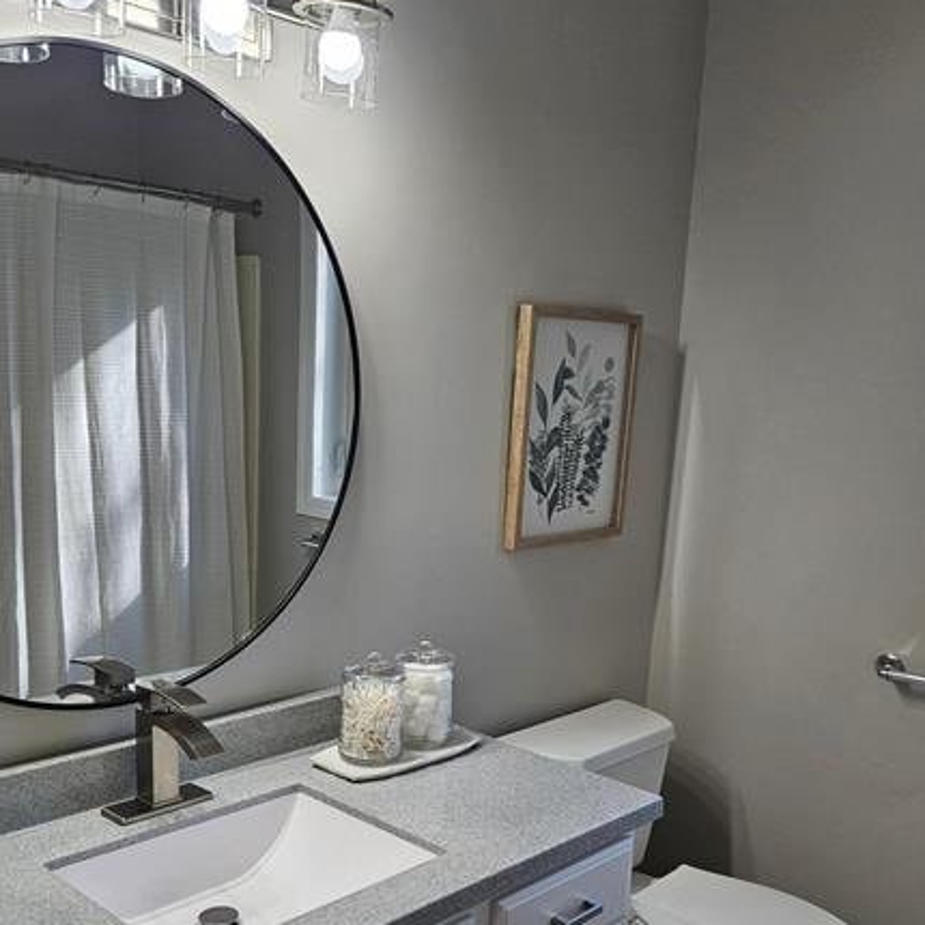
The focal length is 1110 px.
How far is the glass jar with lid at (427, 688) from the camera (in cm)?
194.0
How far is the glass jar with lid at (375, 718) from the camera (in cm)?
182.6
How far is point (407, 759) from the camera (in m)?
1.830
